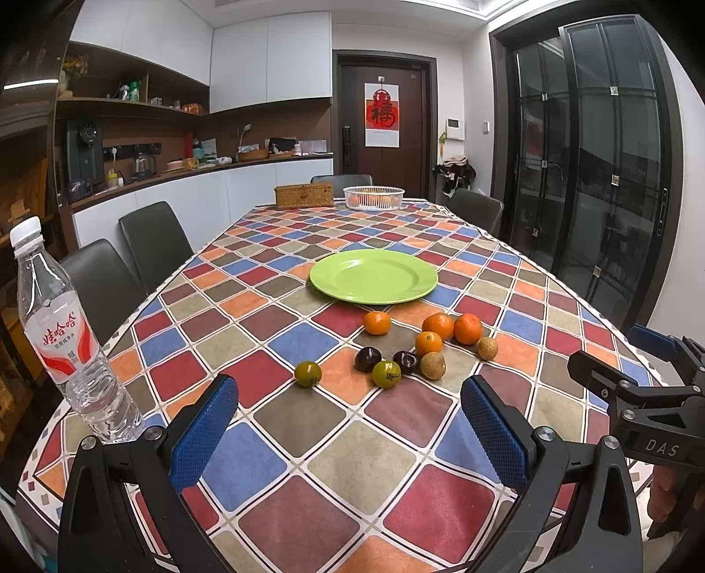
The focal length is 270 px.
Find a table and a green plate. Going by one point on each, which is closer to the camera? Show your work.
Table: pixel (309, 444), depth ≈ 20.7 cm
Green plate: pixel (373, 275), depth ≈ 49.0 cm
Compare the depths: 20.7 < 49.0
Closer: table
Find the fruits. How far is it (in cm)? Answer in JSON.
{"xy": [407, 362], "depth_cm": 27.1}
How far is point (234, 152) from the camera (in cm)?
203.1
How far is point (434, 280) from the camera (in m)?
0.436
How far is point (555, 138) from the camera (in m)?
1.106
